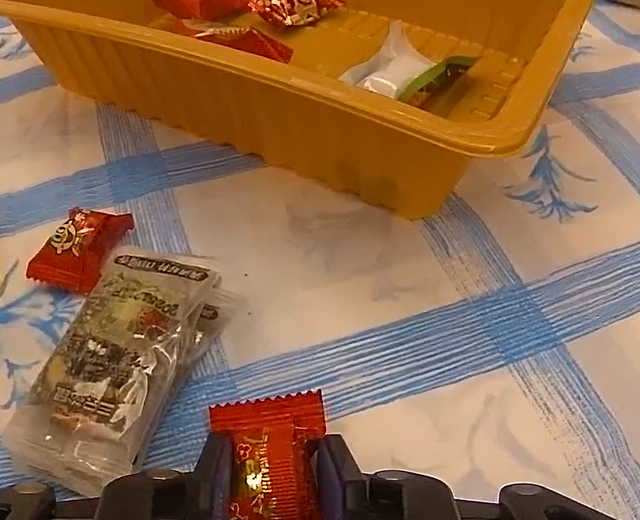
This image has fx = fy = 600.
Depth to point [515, 246], please.

roughly 23 cm

Depth to point [95, 117], please.

roughly 29 cm

Depth to point [620, 335], please.

roughly 20 cm

Depth to point [332, 252], please.

roughly 23 cm

Depth to point [158, 352], please.

roughly 17 cm

